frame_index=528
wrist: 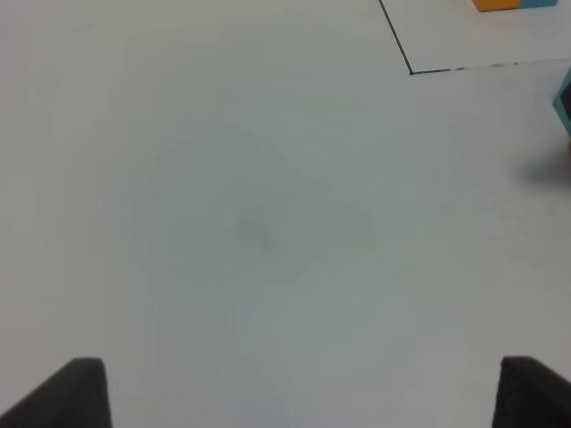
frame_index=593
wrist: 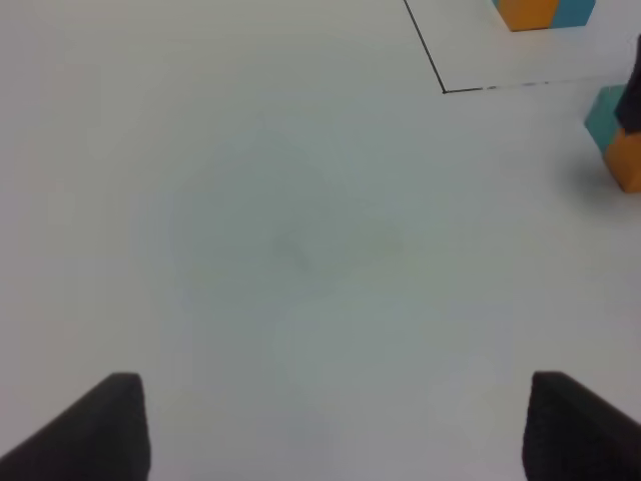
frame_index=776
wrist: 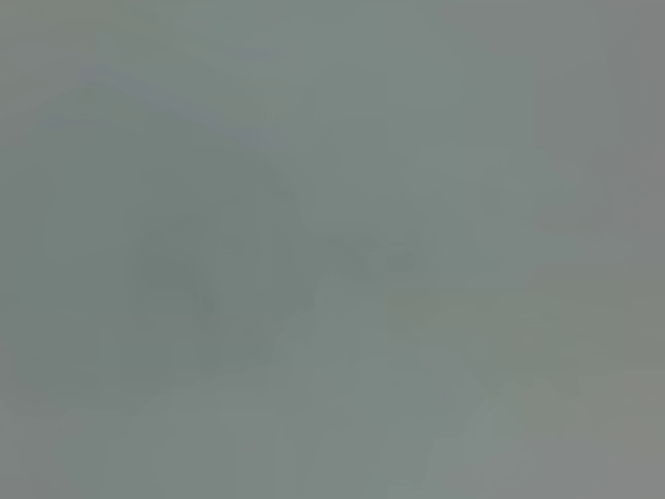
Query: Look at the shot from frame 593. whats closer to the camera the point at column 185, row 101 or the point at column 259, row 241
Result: The point at column 259, row 241.
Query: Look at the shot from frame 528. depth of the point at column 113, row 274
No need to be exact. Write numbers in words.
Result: Forty-one centimetres.
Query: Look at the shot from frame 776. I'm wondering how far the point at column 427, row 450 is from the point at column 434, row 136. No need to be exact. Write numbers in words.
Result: Twelve centimetres.
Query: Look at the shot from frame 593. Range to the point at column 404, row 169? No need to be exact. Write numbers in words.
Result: Forty-eight centimetres.
